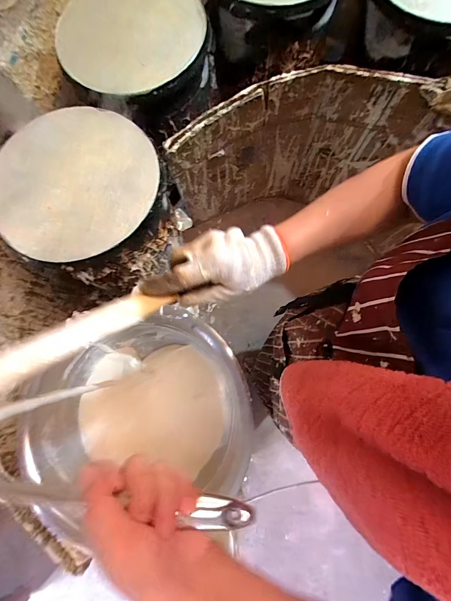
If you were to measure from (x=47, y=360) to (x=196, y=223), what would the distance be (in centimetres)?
130.4

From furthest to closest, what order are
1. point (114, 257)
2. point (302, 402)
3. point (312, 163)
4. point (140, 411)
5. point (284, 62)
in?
1. point (312, 163)
2. point (284, 62)
3. point (140, 411)
4. point (114, 257)
5. point (302, 402)

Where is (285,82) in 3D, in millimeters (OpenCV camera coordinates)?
(162, -596, 789)

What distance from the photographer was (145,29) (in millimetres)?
716

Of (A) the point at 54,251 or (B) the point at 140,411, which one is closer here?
(A) the point at 54,251

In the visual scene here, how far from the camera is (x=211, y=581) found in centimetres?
21.4

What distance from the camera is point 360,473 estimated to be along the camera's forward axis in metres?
0.203

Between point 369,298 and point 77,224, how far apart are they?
1.975 ft

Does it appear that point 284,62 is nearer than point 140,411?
No

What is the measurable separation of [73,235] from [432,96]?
0.967 m

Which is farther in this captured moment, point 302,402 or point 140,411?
point 140,411

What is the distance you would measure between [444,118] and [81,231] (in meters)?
0.967

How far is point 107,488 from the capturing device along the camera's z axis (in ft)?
0.721

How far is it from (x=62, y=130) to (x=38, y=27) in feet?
1.479

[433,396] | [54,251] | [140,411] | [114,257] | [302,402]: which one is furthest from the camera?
[140,411]

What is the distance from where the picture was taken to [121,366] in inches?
31.34

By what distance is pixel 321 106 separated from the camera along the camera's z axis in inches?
36.03

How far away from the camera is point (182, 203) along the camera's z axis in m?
1.280

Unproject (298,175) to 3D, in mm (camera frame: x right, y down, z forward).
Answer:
(329, -571, 1325)

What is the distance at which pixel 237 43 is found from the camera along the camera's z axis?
0.881 metres

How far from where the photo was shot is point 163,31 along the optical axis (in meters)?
0.727

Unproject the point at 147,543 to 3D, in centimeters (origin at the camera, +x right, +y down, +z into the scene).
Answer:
(-5.3, 16.3, 20.6)

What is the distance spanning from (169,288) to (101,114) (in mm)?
615
